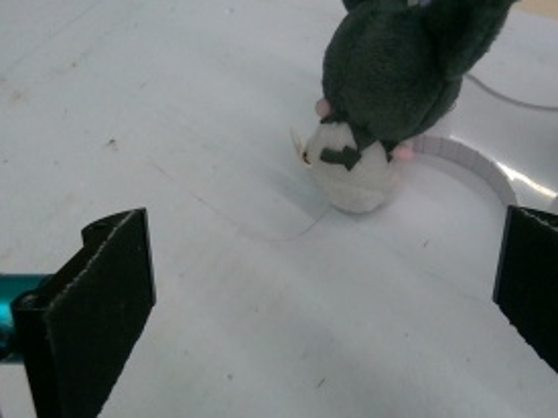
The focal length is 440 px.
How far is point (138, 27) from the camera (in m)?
0.387
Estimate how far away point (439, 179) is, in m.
0.249
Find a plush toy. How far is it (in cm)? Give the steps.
Pixel: (404, 49)
Edge pixels: (339, 27), (453, 101)
Apparent size = sqrt((453 - 339)^2 + (101 - 27)^2) = 136 px
Actual size ≈ 5.9 cm
Depth = focal length * actual size / apparent size = 440 * 5.9 / 136 = 19.1 cm
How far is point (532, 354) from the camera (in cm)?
19.4
